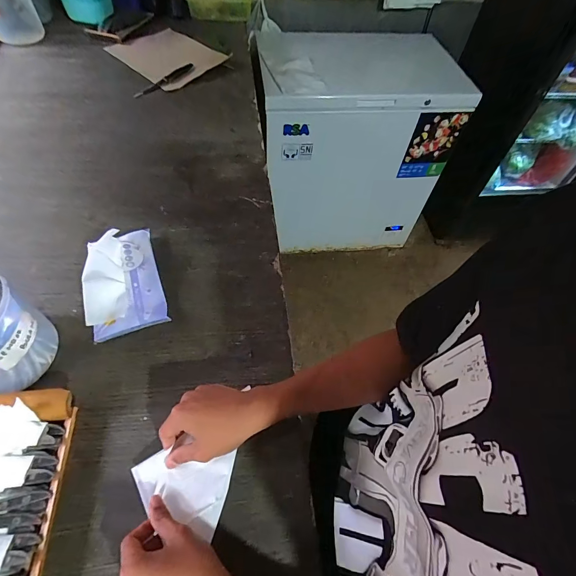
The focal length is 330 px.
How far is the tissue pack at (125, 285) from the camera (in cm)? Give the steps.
Edge pixels: (107, 230), (132, 332)
Physical size: about 17.1 cm
Size in the image = sqrt((132 - 107)^2 + (332 - 230)^2) = 105 px
Depth = focal length * physical size / size in the image = 330 * 17.1 / 105 = 53.7 cm
